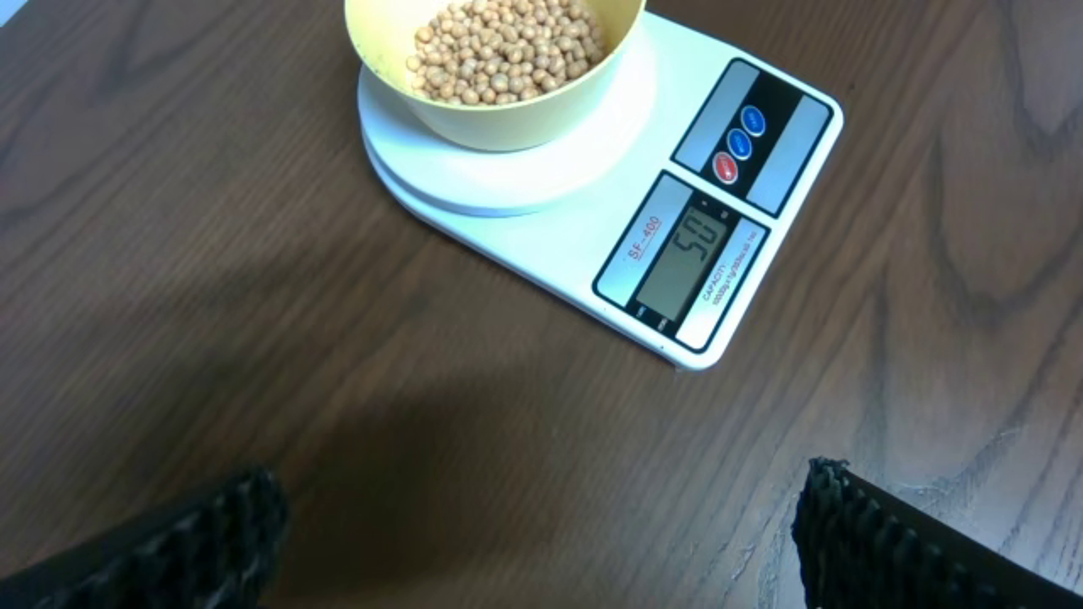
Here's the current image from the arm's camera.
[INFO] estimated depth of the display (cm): 24.3
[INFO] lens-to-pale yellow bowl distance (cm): 21.4
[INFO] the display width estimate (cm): 2.0
